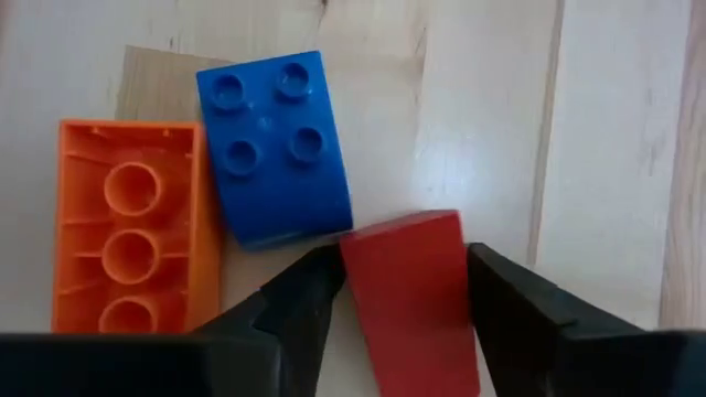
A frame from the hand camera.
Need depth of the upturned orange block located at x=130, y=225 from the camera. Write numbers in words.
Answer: Three inches
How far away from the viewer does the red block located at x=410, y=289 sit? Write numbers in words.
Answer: Four inches
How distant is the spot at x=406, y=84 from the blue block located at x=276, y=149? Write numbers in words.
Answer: Two inches
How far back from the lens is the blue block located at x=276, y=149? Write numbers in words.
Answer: Three inches
